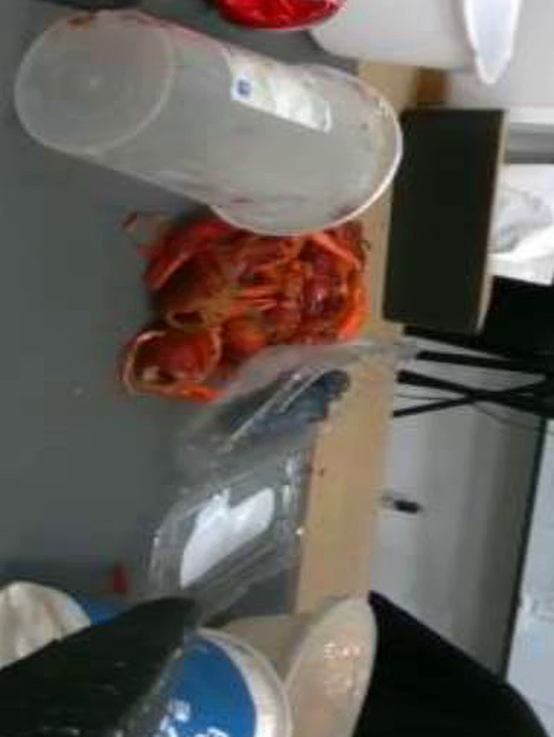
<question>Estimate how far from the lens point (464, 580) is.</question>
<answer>Around 299.9 centimeters</answer>
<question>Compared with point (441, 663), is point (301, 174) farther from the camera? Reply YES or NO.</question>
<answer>NO</answer>
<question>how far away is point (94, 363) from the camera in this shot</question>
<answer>Around 35.4 centimeters</answer>
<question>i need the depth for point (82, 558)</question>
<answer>Around 38.4 centimeters</answer>
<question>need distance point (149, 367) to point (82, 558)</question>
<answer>Around 10.1 centimeters</answer>
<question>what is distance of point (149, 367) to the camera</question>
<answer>Around 38.0 centimeters</answer>
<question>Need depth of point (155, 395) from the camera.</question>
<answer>Around 40.9 centimeters</answer>
